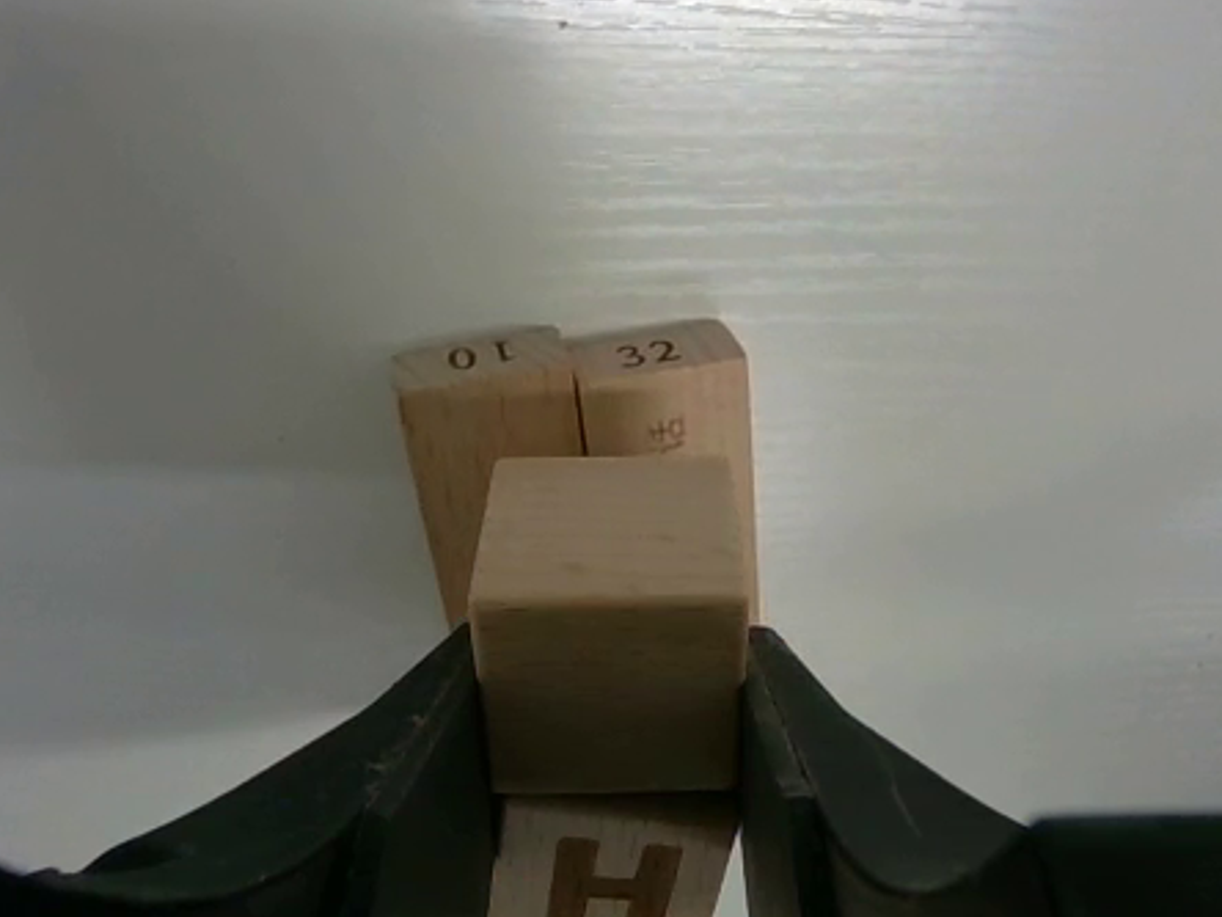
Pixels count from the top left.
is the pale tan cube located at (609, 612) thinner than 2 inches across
yes

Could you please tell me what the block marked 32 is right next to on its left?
Another wooden block, marked 10

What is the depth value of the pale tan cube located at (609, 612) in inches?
4.5 inches, roughly.

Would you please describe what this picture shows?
Dark gripper fingers hold a plain wooden block above a pale surface, with other wooden blocks bearing printed markings around it.

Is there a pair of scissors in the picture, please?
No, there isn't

